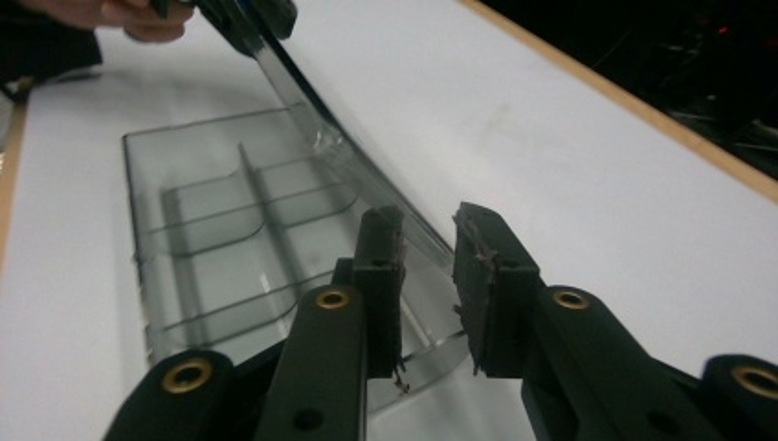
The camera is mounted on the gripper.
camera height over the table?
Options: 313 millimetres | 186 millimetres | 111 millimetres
186 millimetres
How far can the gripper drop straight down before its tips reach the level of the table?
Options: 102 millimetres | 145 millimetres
102 millimetres
